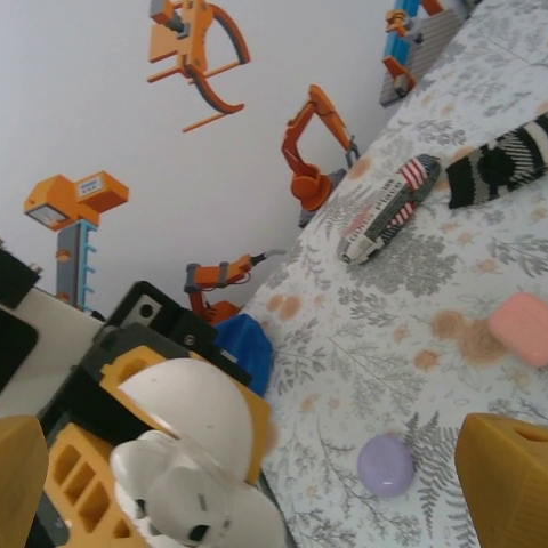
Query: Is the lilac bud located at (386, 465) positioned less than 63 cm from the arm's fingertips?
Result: yes
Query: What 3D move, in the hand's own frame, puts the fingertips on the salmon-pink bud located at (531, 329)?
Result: 21.4 cm to the right / 11.7 cm down / 21.7 cm forward
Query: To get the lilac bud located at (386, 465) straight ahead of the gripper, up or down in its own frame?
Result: down
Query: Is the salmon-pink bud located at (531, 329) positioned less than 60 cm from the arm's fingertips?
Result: yes
